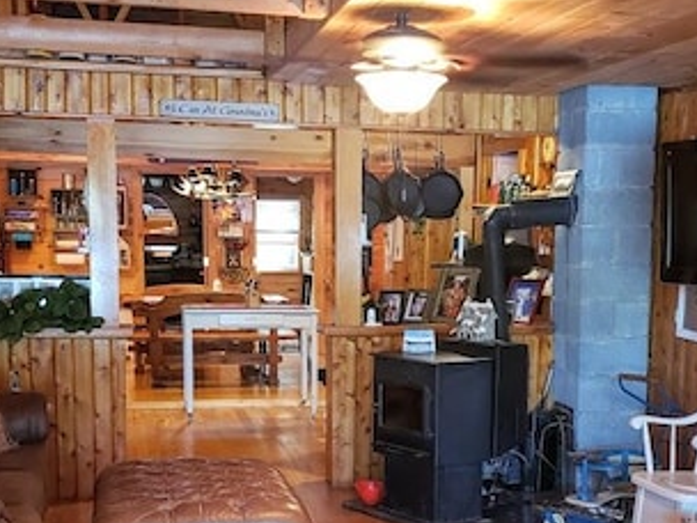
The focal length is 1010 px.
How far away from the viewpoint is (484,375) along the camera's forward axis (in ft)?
16.8

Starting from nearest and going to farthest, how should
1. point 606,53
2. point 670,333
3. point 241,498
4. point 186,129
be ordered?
point 241,498, point 606,53, point 670,333, point 186,129

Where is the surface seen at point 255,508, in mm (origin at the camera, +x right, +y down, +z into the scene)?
(-346, 920, 3720)

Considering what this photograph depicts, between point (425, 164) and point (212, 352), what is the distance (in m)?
2.61

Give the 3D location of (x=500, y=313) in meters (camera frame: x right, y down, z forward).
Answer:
(0.84, 0.29, 5.53)

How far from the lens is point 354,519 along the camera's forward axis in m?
5.20

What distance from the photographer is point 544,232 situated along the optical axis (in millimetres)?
7469

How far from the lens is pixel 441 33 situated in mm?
4159

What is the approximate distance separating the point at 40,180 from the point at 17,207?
381 millimetres

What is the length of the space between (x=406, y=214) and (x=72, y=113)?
2570mm

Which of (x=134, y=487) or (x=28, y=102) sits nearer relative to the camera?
(x=134, y=487)

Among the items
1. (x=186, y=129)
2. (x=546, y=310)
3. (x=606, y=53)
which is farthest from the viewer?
(x=186, y=129)

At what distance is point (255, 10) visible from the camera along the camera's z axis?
13.4 feet

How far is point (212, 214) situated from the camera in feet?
38.9

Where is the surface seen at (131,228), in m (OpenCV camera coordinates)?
(-2.34, -0.34, 11.14)

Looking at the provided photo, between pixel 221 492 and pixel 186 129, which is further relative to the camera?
pixel 186 129

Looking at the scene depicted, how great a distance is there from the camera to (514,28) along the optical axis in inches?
159

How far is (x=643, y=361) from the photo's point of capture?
18.4 ft

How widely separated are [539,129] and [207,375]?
15.9 feet

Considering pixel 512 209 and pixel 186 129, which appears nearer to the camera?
pixel 512 209

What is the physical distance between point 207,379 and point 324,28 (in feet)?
20.0

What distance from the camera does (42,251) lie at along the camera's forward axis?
10.9 m

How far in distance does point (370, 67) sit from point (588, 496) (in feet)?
8.00
